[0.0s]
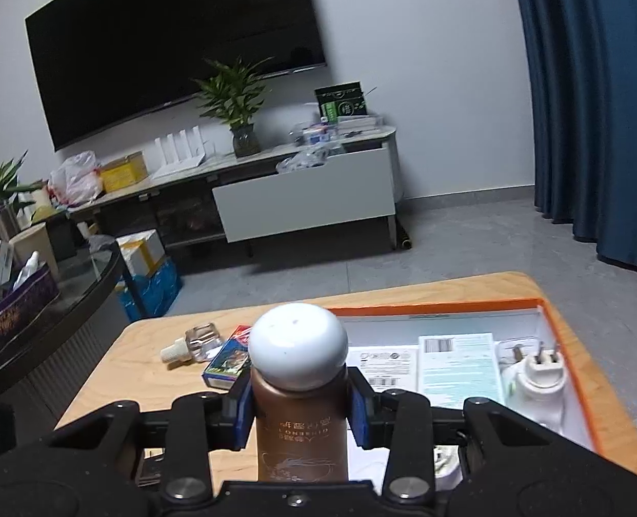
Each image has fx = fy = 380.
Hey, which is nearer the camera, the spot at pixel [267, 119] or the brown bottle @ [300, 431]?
the brown bottle @ [300, 431]
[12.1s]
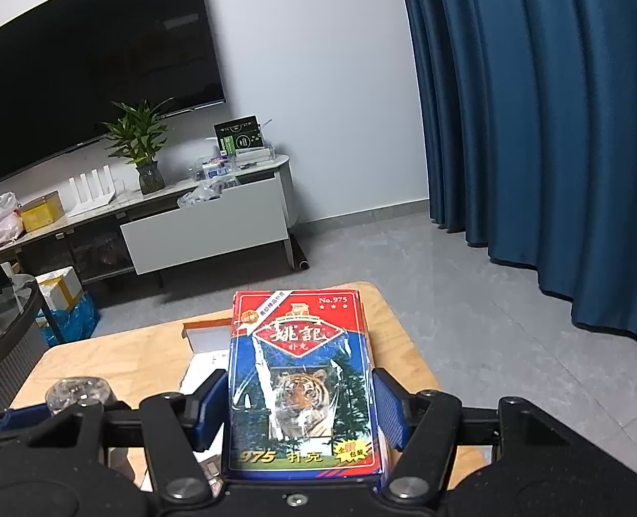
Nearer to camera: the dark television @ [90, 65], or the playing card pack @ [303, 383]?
the playing card pack
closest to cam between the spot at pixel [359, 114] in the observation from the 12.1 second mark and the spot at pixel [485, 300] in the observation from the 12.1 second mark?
the spot at pixel [485, 300] in the observation from the 12.1 second mark
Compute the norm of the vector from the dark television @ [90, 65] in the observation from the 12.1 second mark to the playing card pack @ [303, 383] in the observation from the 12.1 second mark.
5.9 ft
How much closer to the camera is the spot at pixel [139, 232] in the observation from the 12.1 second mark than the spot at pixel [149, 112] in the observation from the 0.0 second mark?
0.7 ft
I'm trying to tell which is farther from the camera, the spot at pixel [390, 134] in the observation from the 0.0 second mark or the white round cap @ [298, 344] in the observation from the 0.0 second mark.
the spot at pixel [390, 134] in the observation from the 0.0 second mark
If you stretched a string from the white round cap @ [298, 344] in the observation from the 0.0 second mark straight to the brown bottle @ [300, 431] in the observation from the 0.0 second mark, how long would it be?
0.1 ft
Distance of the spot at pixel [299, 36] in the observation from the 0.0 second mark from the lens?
4.5 ft
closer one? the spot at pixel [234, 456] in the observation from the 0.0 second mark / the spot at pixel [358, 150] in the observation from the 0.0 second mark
the spot at pixel [234, 456] in the observation from the 0.0 second mark
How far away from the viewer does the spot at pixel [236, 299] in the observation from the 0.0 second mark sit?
4.3 ft
